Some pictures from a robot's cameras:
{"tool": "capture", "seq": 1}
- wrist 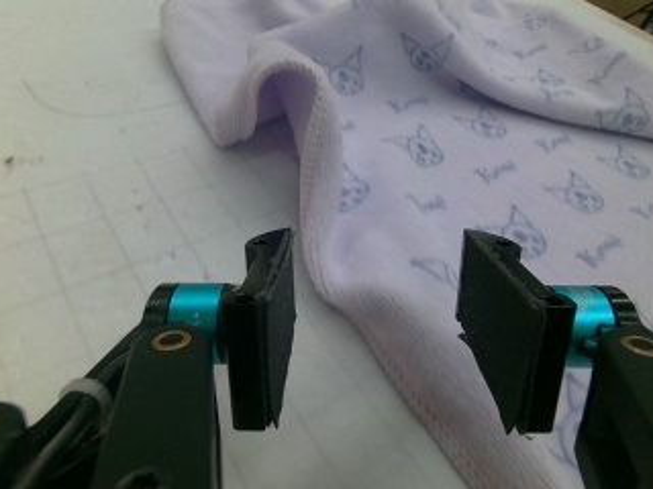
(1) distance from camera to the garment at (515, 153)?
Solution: I'd say 0.227 metres.
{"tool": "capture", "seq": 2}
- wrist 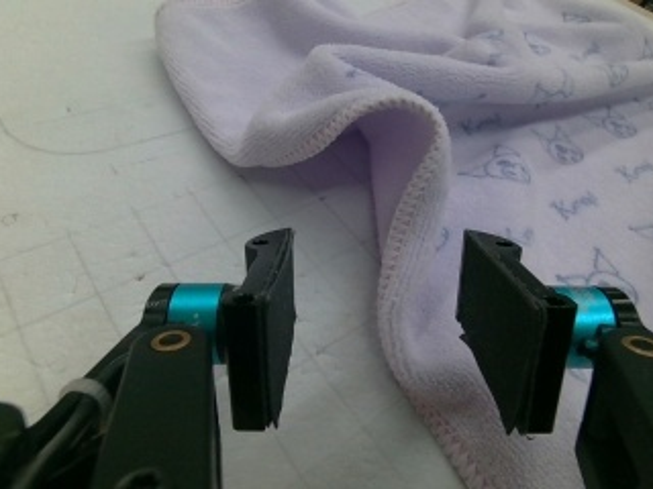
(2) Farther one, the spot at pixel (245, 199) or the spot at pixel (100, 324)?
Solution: The spot at pixel (245, 199) is more distant.
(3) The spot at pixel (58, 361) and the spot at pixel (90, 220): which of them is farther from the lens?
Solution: The spot at pixel (90, 220) lies farther out.
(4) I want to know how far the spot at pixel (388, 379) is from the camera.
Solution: It's 0.120 metres away.
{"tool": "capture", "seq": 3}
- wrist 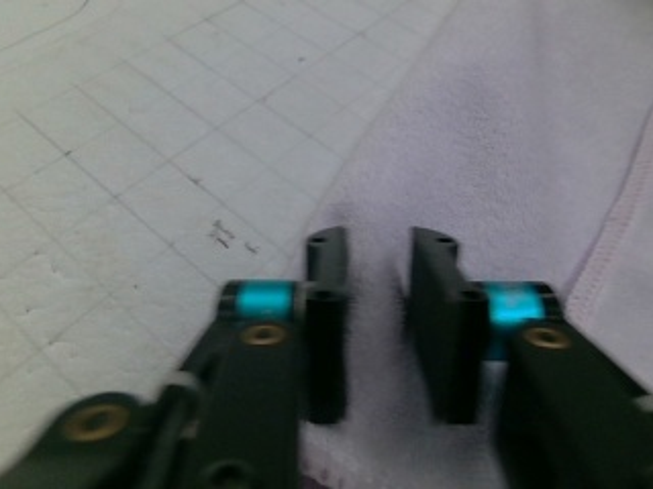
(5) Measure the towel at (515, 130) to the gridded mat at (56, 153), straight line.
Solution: Close to 0.156 metres.
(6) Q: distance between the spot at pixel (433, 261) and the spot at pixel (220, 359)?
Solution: I'd say 0.045 metres.
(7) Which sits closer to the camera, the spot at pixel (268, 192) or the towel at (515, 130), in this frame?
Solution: The spot at pixel (268, 192) is nearer.
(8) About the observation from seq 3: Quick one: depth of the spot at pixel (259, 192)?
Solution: Somewhere near 0.138 metres.
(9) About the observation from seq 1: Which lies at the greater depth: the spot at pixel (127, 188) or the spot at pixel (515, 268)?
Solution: My answer is the spot at pixel (127, 188).
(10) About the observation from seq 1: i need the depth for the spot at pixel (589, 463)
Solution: Depth: 0.067 metres.
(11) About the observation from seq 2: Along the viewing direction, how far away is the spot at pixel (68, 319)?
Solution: The camera is 0.118 metres from the spot at pixel (68, 319).
